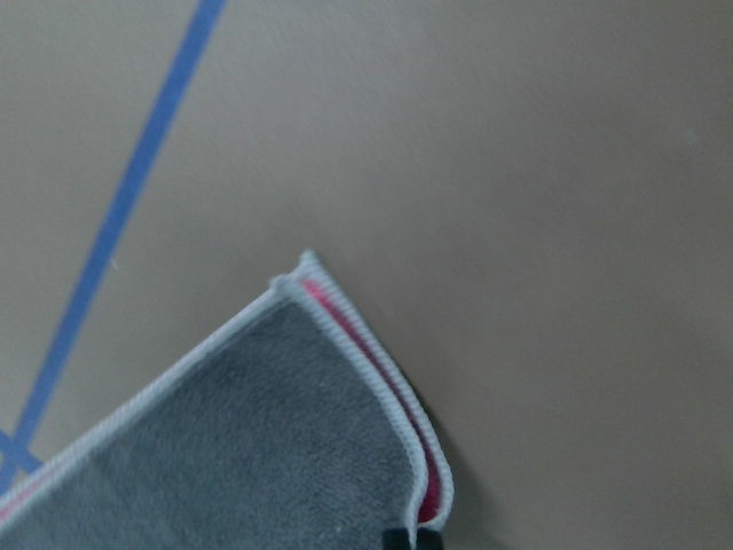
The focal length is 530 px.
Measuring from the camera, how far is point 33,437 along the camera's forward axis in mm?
238

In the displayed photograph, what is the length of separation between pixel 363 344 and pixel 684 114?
126 mm

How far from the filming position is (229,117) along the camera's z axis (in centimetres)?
19.6

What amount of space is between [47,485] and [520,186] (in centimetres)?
22.2

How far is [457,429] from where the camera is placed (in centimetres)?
19.1

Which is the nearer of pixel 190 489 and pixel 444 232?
pixel 444 232

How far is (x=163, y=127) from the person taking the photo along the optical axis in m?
0.20

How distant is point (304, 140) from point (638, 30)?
0.11m

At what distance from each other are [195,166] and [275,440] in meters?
0.11

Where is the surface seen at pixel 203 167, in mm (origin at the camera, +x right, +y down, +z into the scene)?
(-62, -40, 201)

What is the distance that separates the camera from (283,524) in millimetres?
194

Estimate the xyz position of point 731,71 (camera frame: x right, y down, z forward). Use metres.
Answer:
(0.108, -0.060, 0.156)

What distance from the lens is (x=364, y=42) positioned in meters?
0.18

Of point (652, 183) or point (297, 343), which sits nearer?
point (652, 183)

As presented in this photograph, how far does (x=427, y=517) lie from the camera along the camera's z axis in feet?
0.62

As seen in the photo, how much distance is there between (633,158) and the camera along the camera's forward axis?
16.5 cm

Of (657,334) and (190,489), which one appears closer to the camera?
(657,334)

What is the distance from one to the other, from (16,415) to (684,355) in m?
0.27

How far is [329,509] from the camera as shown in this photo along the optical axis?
18.8 cm

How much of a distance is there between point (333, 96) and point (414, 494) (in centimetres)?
14.2

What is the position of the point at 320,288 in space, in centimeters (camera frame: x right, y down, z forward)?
(-1.7, 0.6, 19.4)
